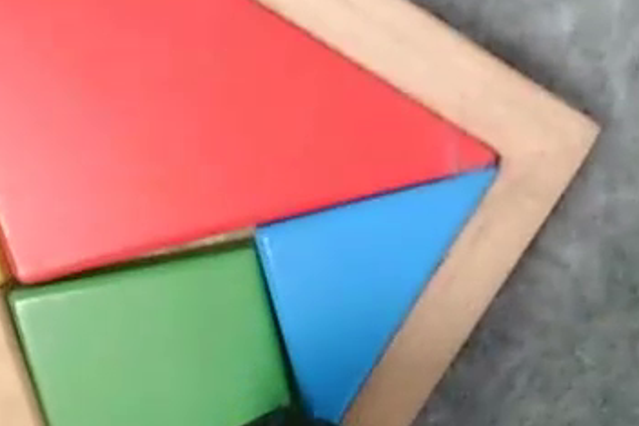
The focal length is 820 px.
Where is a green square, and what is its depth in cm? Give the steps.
Location: (155, 356)
Edges: (43, 404), (277, 337)
Apparent size = sqrt((277 - 43)^2 + (404 - 337)^2) = 243 px
Real size ≈ 3.6 cm
Depth = focal length * real size / apparent size = 820 * 3.6 / 243 = 12.1 cm
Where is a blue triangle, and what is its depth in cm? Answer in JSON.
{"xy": [349, 269], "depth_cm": 11.9}
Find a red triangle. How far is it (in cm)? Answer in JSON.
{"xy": [144, 111], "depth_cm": 11.3}
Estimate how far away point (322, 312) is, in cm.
12.1
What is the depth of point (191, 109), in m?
0.113
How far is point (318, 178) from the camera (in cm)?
11.6
